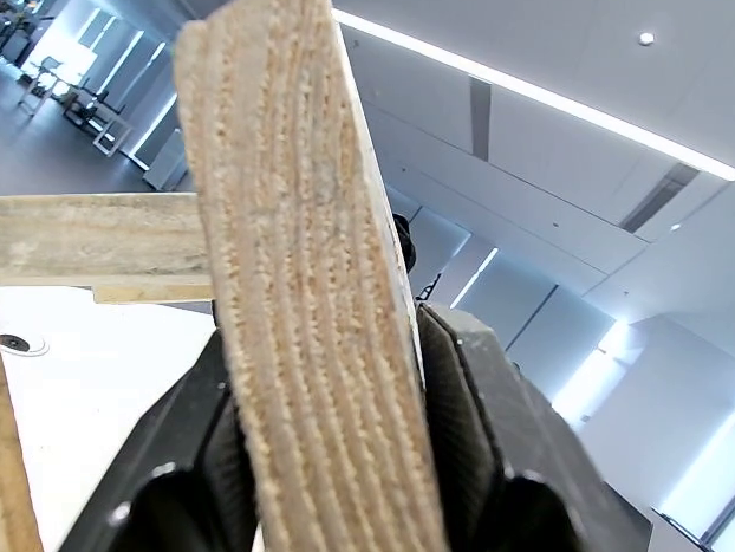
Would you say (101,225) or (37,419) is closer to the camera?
(101,225)

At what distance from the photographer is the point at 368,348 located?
60 mm

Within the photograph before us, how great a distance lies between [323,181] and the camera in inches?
2.50

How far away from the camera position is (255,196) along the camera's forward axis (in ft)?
0.206

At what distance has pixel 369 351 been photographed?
6.0cm

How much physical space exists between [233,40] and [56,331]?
0.520m

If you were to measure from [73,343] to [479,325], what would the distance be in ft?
1.743

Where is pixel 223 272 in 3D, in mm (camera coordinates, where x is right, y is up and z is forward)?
(-25, 1, 61)

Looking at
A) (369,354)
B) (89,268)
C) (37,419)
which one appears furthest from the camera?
(37,419)

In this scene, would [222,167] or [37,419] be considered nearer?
[222,167]

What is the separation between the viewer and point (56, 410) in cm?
33.1

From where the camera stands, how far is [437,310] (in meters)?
0.078

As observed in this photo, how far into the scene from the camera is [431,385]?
6.8 cm

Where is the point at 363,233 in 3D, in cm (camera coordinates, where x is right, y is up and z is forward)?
(-0.1, 0.7, 6.2)

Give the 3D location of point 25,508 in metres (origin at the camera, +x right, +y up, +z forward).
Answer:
(-0.099, -0.067, 0.097)

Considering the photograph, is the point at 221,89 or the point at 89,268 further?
the point at 89,268

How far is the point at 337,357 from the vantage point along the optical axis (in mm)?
59

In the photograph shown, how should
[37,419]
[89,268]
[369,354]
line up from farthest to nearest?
[37,419] → [89,268] → [369,354]

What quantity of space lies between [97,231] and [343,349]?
0.312 ft

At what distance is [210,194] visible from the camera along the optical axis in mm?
63

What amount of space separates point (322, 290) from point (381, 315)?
0.036 ft
